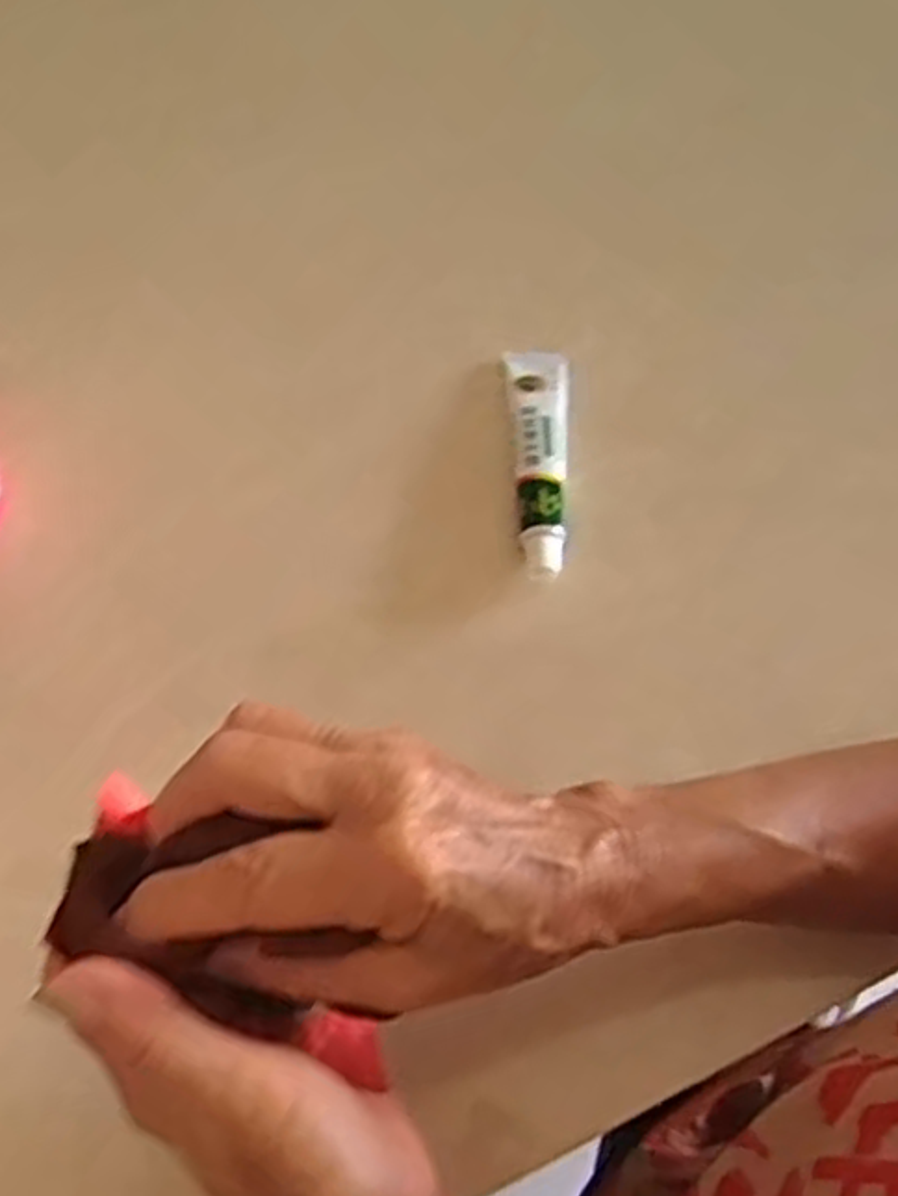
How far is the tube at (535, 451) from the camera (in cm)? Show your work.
Edge pixels: (535, 353), (535, 573)
Real span ≈ 9.6 cm
Span in the image = 573 - 353 = 220 px
Focal length ≈ 1160 px
Distance = focal length × real span / span in the image = 1160 × 9.6 / 220 = 50.6 cm
